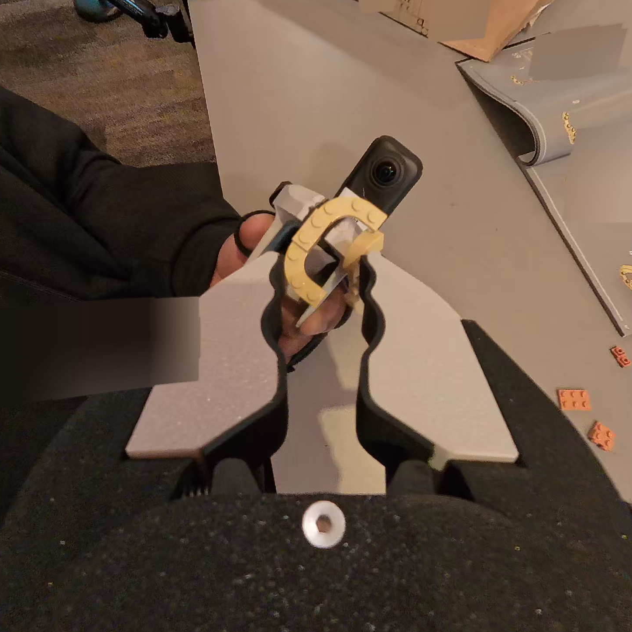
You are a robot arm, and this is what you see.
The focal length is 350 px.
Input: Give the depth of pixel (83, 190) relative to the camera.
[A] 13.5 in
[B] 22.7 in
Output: A
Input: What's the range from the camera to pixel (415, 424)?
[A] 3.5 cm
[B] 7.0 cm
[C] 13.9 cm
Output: B
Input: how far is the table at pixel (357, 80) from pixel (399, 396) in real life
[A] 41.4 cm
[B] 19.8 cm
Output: A
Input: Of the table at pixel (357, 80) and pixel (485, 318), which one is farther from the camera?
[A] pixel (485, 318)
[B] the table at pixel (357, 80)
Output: B
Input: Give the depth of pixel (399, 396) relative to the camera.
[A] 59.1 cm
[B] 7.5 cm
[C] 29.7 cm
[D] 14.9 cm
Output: B
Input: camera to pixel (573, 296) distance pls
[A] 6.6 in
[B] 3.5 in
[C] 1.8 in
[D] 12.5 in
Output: D
